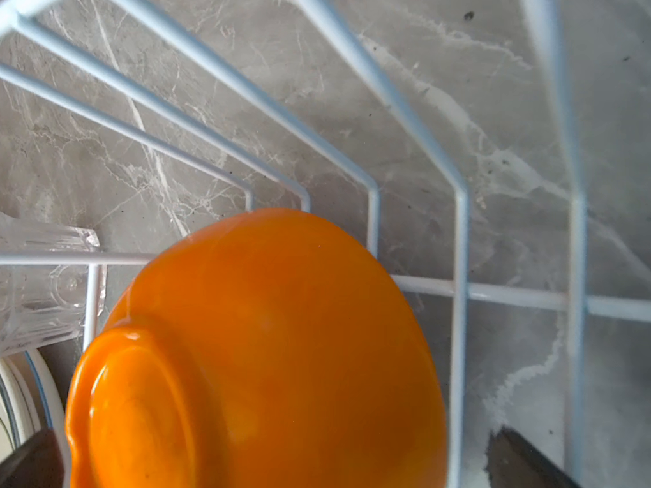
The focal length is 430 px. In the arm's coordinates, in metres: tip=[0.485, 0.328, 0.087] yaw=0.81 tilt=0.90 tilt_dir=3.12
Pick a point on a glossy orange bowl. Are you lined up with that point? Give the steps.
Glossy orange bowl: pixel (209, 437)
Going straight down, the gripper lands at: (268, 451)
Gap right in the image: about 0.000 m
Gap up in the image: about 0.007 m
Image right, in the arm's axes = (cos(yaw), sin(yaw)) = (cos(0.81), sin(0.81)) = (0.689, 0.724)
Image up, in the arm's axes = (-sin(yaw), cos(yaw)) = (-0.724, 0.689)
Move = gap right * image right + gap up * image up = 0.000 * (0.689, 0.724) + 0.007 * (-0.724, 0.689) = (-0.005, 0.005) m
Goal = tip + move = (0.485, 0.328) + (-0.005, 0.005) = (0.480, 0.333) m
Length of the move = sqrt((-0.005)^2 + 0.005^2) = 0.007 m
Lined up (within 0.02 m)? 0.007 < 0.02, so yes
